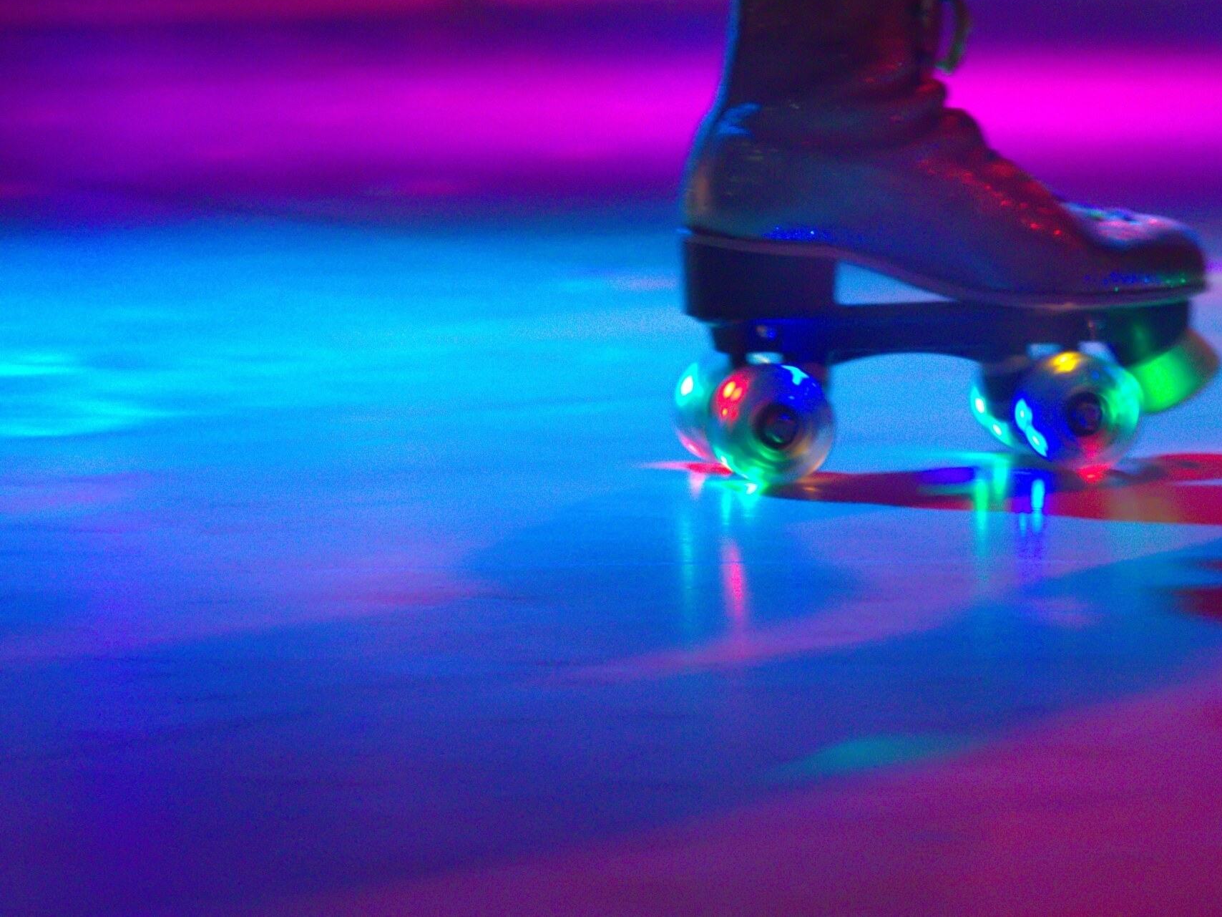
how far away is the front skate wheel at (1076, 410) from the camera in this shot
approx. 2.05 m
I'm wondering how far the front skate wheel at (1076, 410) is from the skate heel at (752, 283).
approx. 0.17 m
The spot at (737, 142) and the spot at (573, 653): which one is nearer to the camera?
the spot at (573, 653)
Work out how far the skate heel at (752, 283) is from the camera's viewpoint.
approx. 2.06 m
Determine the distance from the spot at (737, 142) to the spot at (573, 653).
approx. 0.41 m
